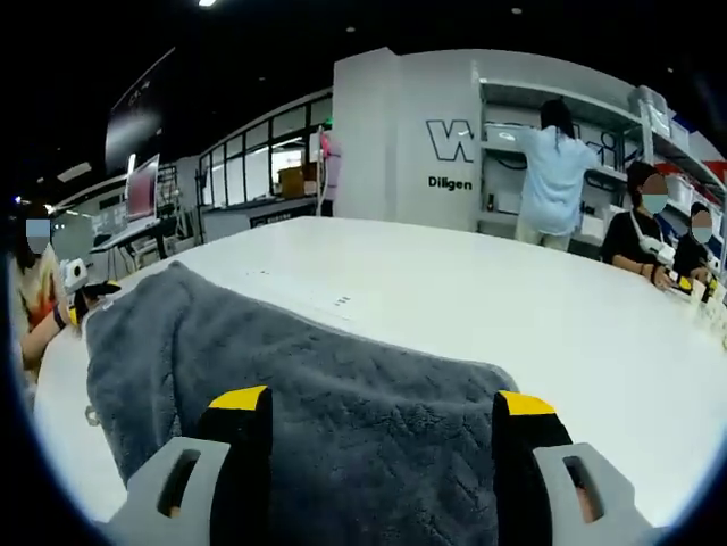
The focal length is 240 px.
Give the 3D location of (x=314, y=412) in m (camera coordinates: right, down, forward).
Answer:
(-0.044, 0.089, 0.150)

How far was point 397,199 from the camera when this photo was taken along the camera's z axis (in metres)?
2.50

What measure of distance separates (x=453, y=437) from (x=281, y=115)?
15.493 ft

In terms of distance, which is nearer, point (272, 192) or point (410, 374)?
point (410, 374)

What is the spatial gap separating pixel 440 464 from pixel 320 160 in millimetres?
2741

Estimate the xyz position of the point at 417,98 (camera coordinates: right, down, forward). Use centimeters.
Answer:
(42.0, -194.0, 193.8)

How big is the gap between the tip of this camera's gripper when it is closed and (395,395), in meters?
0.04

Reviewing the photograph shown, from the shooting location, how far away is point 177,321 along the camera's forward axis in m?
0.23

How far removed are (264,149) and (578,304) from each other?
4922 millimetres

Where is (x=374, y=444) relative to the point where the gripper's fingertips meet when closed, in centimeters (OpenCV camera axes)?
(-1.3, 4.5, 0.2)

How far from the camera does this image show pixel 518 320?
272 millimetres

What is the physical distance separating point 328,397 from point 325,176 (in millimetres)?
2632

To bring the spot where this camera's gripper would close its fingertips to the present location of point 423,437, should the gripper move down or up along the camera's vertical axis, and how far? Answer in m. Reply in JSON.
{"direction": "down", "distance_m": 0.042}

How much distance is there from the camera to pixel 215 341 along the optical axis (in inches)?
8.33

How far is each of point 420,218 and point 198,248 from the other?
87.03 inches

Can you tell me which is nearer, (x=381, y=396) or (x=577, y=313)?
(x=381, y=396)

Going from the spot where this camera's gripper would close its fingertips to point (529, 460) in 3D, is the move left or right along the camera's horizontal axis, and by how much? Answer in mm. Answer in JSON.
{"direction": "right", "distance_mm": 40}

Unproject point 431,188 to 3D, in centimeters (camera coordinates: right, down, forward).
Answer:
(55.6, -99.7, 230.6)

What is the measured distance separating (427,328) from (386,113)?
2528 mm

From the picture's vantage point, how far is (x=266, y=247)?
0.59m

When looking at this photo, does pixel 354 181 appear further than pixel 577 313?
Yes

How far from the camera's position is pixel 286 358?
0.642 feet

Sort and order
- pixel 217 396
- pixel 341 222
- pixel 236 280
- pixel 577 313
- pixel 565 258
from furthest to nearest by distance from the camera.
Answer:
pixel 341 222 > pixel 565 258 > pixel 236 280 > pixel 577 313 > pixel 217 396

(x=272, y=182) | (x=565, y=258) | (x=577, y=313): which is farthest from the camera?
(x=272, y=182)

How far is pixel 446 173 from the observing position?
85.39 inches

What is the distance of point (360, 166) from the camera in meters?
2.35

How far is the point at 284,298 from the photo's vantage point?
0.33m
